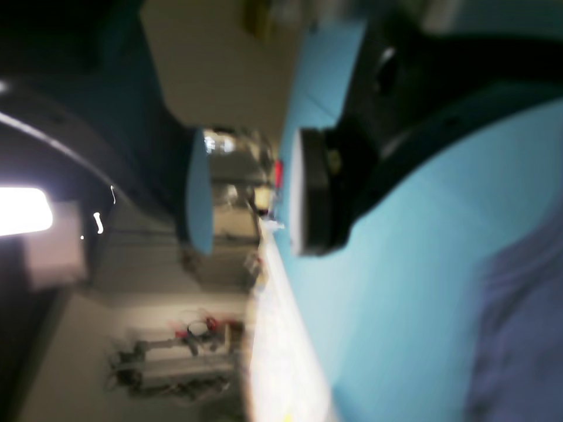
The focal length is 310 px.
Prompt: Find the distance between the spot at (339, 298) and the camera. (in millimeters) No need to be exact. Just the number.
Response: 511

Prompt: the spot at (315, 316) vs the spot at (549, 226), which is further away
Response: spot at (315, 316)

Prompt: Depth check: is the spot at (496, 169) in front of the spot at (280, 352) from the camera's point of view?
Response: yep

